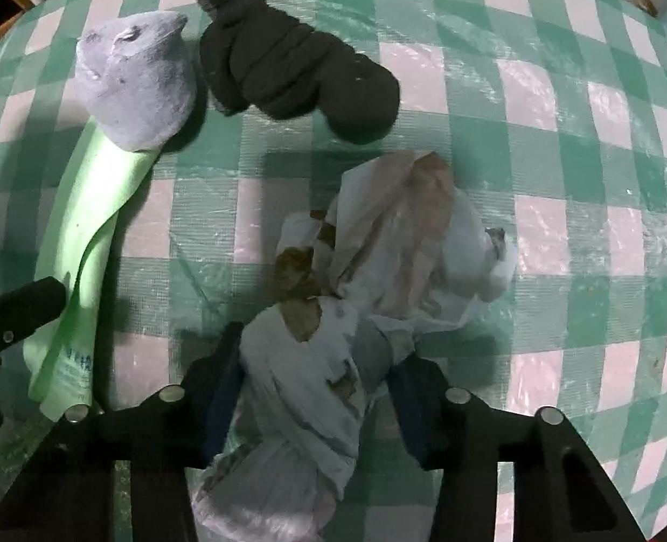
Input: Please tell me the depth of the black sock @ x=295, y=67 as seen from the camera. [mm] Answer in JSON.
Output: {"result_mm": 98}
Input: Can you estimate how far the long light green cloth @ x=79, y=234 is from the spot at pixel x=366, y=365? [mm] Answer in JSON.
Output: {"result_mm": 132}
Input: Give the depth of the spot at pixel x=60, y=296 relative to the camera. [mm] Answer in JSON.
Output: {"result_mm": 105}
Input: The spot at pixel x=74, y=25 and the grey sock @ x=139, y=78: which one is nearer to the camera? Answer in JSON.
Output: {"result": "grey sock @ x=139, y=78"}
